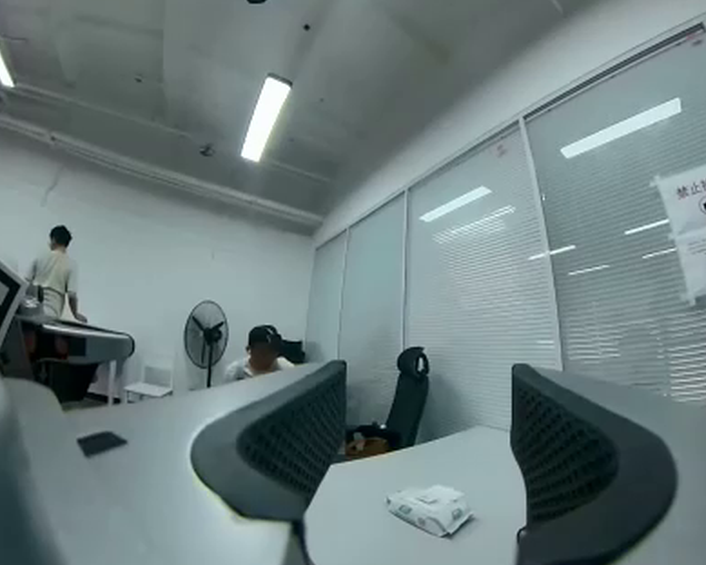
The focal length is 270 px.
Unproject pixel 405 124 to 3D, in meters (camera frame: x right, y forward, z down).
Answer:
(0.456, 2.356, -1.530)

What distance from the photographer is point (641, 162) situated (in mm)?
614

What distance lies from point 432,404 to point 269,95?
2.469 m

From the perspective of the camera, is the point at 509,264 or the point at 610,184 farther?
the point at 509,264

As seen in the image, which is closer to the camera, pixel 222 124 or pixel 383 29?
pixel 383 29

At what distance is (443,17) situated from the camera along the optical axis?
1.563 metres

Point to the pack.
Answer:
(431, 509)

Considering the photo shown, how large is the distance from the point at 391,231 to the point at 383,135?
1.264 metres

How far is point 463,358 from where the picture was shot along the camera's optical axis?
140.6 cm

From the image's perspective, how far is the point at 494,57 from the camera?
4.476 feet

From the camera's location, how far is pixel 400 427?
1.423 meters

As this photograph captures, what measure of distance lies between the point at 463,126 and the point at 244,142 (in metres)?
2.104

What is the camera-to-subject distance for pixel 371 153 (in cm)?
294.9

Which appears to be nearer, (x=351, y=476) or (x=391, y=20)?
(x=351, y=476)

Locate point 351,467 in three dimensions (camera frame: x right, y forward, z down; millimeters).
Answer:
(-32, 881, 623)

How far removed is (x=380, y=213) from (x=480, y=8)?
2.034 meters

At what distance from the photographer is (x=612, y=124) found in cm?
70.8

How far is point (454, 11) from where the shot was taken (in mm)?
1486
